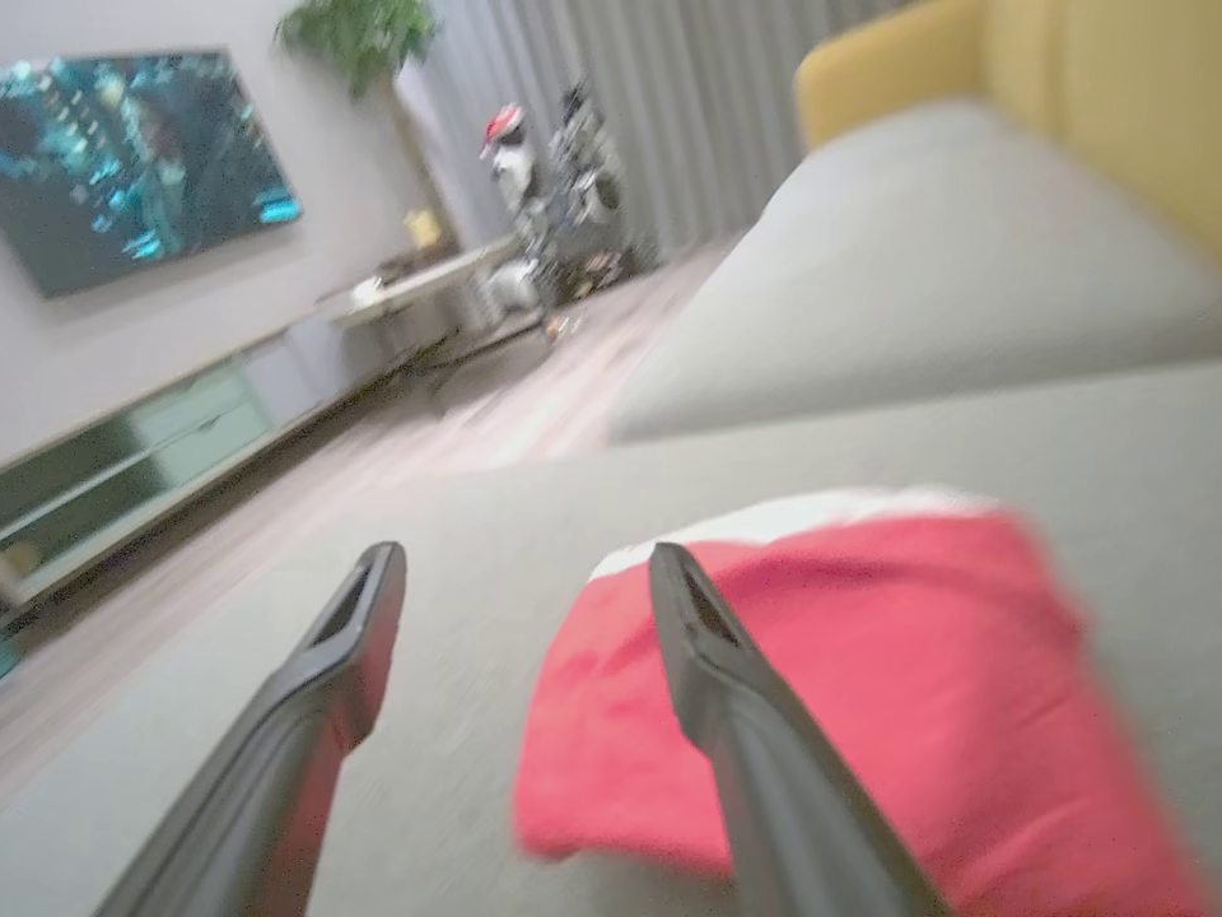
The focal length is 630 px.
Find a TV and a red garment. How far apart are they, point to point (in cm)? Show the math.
TV: at (112, 148), depth ≈ 216.0 cm
Red garment: at (904, 613), depth ≈ 17.5 cm
Difference in the image plane ≈ 202.3 cm
Depth difference = 216.0 - 17.5 = 198.5 cm
Distance = √(difference in the image plane² + depth difference²) = √(202.3² + 198.5²) = 283.4 cm
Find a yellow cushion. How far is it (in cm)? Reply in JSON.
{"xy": [1193, 74], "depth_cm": 55.2}
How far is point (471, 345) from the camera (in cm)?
321.3
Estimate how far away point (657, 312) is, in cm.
246.5
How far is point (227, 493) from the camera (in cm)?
253.0
